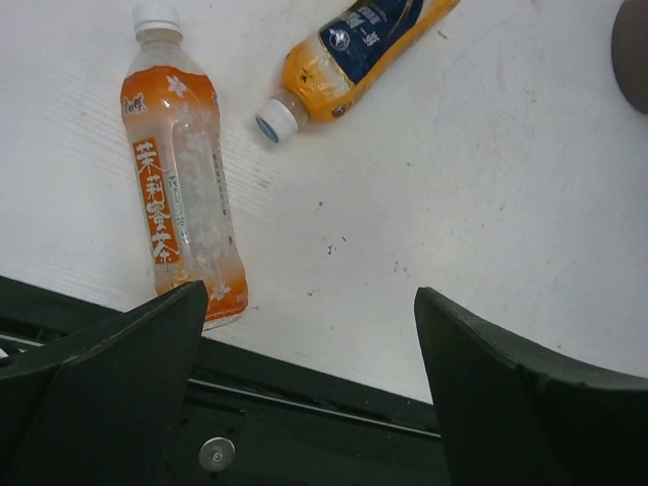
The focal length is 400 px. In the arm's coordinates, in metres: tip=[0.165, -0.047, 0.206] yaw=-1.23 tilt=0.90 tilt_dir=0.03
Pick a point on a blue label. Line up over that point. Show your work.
Blue label: pixel (370, 27)
Spot straight below the gripper: (244, 262)
Gap right in the image: about 0.092 m
Gap up in the image: about 0.178 m
Image right, in the arm's axes = (cos(yaw), sin(yaw)) = (cos(-1.23), sin(-1.23)) = (0.334, -0.942)
Image up, in the arm's axes = (-sin(yaw), cos(yaw)) = (0.942, 0.334)
Move = gap right * image right + gap up * image up = 0.092 * (0.334, -0.942) + 0.178 * (0.942, 0.334) = (0.198, -0.027) m
Goal = tip + move = (0.165, -0.047) + (0.198, -0.027) = (0.363, -0.074) m
Distance to move = sqrt(0.198^2 + (-0.027)^2) = 0.200 m
Already lined up (within 0.02 m)? 0.200 >= 0.02, so no
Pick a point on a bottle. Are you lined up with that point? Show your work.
Bottle: pixel (169, 105)
Spot straight below the gripper: (244, 262)
Gap right in the image: about -0.051 m
Gap up in the image: about 0.102 m
Image right, in the arm's axes = (cos(yaw), sin(yaw)) = (cos(-1.23), sin(-1.23)) = (0.334, -0.942)
Image up, in the arm's axes = (-sin(yaw), cos(yaw)) = (0.942, 0.334)
Move = gap right * image right + gap up * image up = -0.051 * (0.334, -0.942) + 0.102 * (0.942, 0.334) = (0.079, 0.082) m
Goal = tip + move = (0.165, -0.047) + (0.079, 0.082) = (0.244, 0.035) m
Distance to move = sqrt(0.079^2 + 0.082^2) = 0.114 m
Lined up (within 0.02 m)? 0.114 >= 0.02, so no
